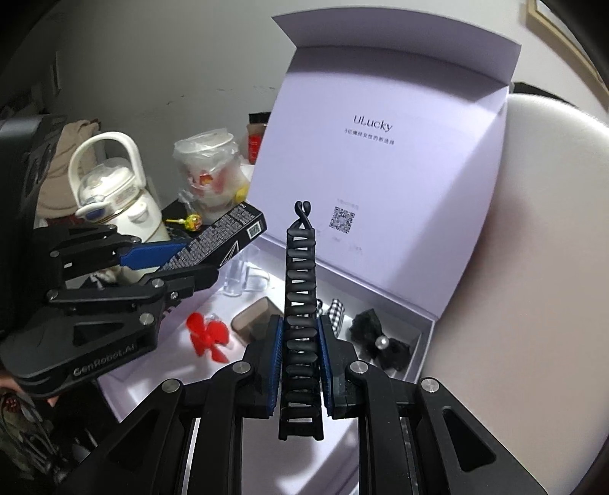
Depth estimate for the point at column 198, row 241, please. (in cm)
approximately 15.5cm
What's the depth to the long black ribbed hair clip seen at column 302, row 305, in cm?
approximately 11.1cm
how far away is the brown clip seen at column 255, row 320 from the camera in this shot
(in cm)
approximately 19.8cm
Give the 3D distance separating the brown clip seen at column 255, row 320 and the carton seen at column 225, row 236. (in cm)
approximately 8.2cm
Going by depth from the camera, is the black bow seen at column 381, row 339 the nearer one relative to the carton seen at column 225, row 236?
no
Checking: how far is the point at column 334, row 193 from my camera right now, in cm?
approximately 19.7cm
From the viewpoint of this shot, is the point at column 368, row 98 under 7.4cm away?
no
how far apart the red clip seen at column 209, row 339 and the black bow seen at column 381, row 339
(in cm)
approximately 15.1cm
